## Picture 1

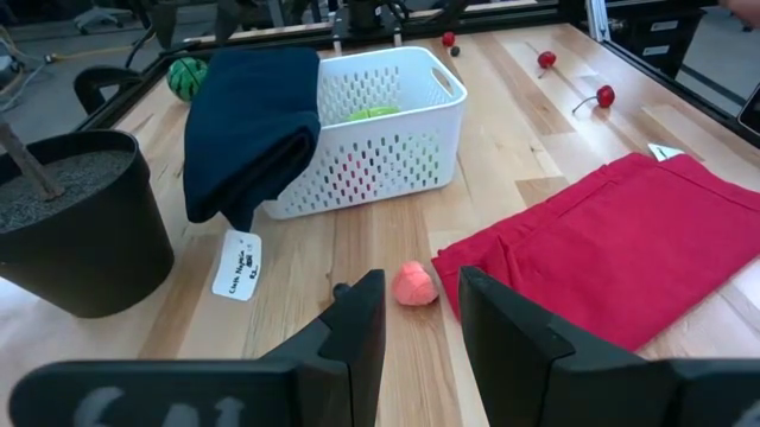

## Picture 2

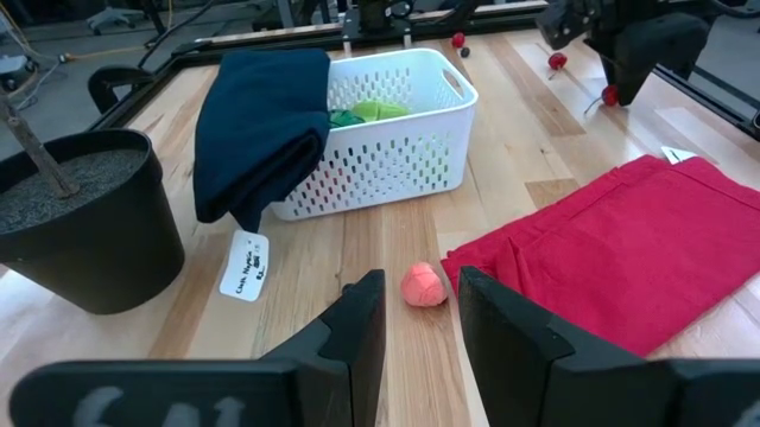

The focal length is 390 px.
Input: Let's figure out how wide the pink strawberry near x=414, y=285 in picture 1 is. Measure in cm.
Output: 2.9cm
